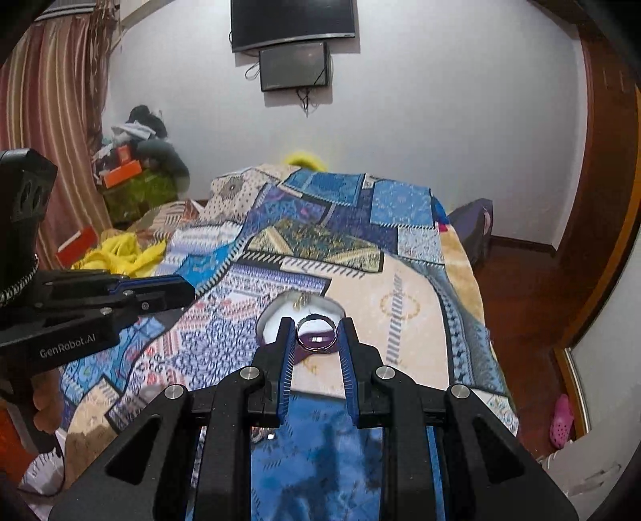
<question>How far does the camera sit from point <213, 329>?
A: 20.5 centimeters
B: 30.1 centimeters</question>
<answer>B</answer>
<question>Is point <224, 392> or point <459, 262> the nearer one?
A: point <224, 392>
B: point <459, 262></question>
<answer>A</answer>
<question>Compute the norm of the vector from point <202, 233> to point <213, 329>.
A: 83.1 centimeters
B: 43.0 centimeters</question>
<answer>B</answer>
